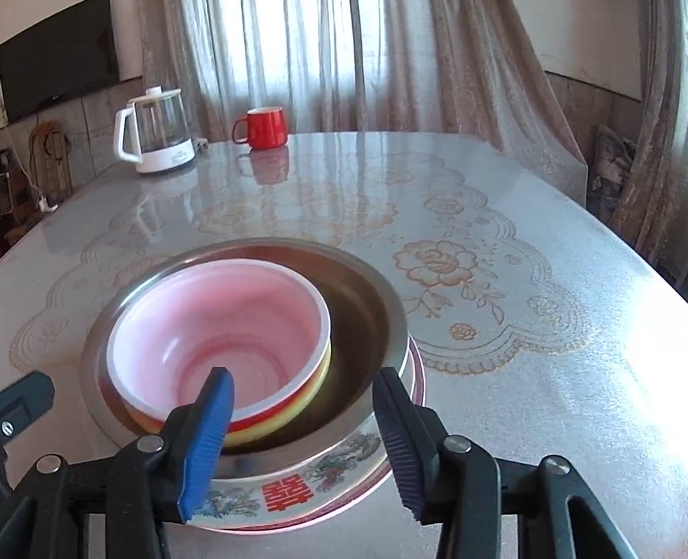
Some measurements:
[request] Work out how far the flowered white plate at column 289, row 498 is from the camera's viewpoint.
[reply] 13.0 centimetres
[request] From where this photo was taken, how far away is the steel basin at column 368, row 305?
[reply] 19.8 centimetres
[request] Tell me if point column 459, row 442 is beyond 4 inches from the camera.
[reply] nope
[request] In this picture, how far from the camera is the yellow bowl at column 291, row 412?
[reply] 14.1 centimetres
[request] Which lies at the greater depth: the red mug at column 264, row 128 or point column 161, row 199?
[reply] the red mug at column 264, row 128
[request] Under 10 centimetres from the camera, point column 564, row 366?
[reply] nope
